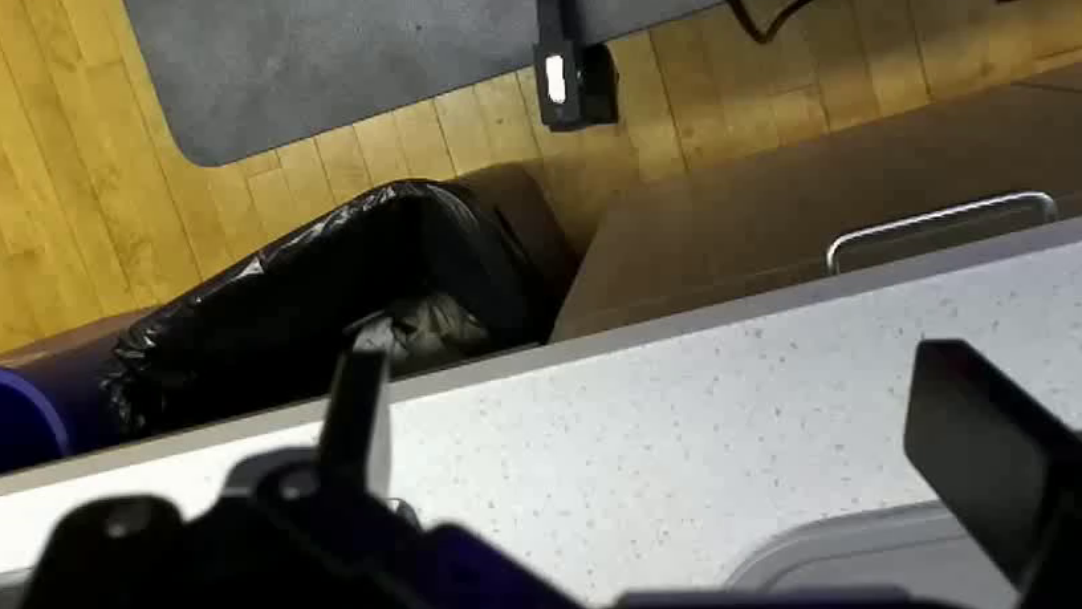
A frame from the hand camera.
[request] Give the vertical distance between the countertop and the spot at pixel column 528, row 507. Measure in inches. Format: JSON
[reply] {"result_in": 0.0}
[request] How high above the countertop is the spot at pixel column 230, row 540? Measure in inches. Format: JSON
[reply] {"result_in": 11.9}
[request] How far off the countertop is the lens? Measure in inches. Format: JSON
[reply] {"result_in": 15.6}
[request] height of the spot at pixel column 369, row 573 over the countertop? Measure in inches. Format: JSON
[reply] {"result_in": 12.4}
